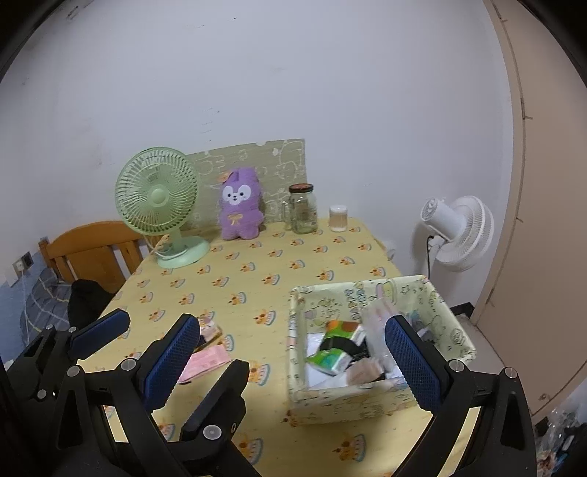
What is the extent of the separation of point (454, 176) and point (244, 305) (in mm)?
911

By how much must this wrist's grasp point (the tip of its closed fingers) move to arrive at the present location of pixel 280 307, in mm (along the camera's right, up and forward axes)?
(-21, -63, 272)

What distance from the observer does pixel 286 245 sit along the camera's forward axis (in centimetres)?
61.6

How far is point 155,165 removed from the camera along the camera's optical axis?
0.41m

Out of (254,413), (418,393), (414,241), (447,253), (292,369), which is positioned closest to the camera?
(418,393)

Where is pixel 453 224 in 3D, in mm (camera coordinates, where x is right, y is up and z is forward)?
(534, 93, 603)

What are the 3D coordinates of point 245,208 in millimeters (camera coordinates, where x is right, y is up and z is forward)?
(-135, 127, 642)

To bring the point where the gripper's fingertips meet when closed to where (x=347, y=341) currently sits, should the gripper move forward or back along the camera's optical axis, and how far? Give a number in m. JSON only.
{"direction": "forward", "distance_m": 0.123}

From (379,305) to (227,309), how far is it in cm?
27.0

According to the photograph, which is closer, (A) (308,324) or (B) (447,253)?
(A) (308,324)

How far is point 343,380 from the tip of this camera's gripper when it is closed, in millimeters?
142

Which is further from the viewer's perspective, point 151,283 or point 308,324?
point 151,283

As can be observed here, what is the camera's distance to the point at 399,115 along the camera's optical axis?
2.003ft

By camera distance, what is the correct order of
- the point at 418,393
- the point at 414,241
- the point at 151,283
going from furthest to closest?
the point at 414,241 > the point at 151,283 > the point at 418,393

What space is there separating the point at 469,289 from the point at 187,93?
64.67 inches

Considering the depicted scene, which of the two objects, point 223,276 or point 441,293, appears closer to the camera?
point 223,276

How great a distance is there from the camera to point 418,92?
0.56 m

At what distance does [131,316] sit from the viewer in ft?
1.26

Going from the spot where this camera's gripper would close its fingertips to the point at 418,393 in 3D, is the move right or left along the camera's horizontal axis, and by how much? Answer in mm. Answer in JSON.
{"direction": "right", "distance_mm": 49}

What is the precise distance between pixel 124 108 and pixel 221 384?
2.997 feet

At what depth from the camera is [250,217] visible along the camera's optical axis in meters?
0.65

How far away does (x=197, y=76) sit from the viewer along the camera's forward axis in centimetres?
51.3

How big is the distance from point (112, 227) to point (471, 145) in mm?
1521

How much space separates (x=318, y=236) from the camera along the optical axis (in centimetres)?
64.7

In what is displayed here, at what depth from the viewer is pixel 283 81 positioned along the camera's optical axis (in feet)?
1.81

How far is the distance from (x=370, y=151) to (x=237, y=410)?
2.550ft

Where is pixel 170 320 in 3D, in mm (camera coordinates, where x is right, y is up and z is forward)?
(-235, -132, 381)
